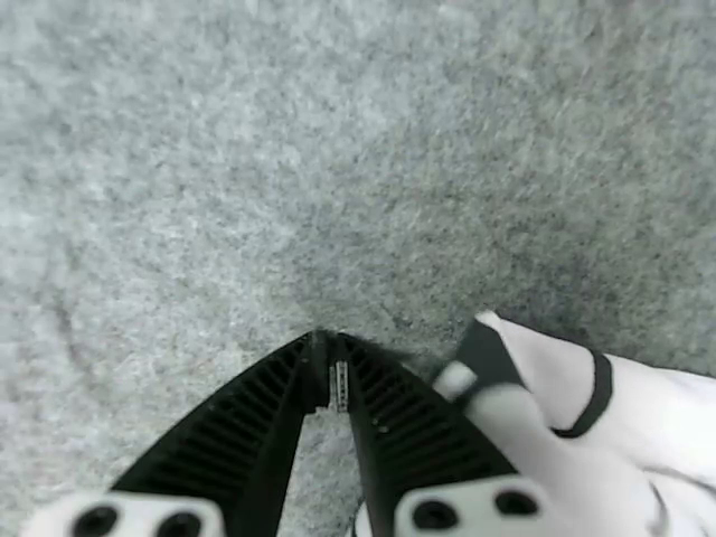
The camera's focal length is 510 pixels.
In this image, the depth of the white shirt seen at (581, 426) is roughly 109 mm.
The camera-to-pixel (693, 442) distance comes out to 111 mm.
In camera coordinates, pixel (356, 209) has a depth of 105 mm.
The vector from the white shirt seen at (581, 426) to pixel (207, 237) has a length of 89 mm.
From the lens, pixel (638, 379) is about 112 mm away.
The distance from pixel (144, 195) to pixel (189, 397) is 48 mm.
